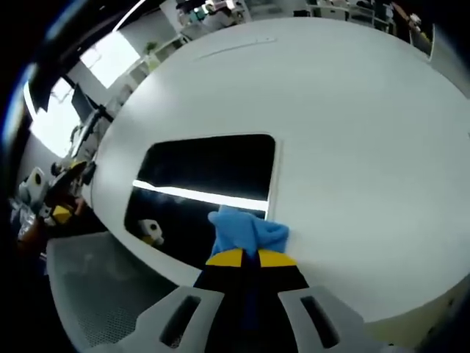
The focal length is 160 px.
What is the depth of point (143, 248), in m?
0.170
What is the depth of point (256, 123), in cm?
18.9
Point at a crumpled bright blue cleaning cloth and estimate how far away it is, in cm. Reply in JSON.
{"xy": [245, 232], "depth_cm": 11.0}
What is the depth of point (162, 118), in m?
0.282
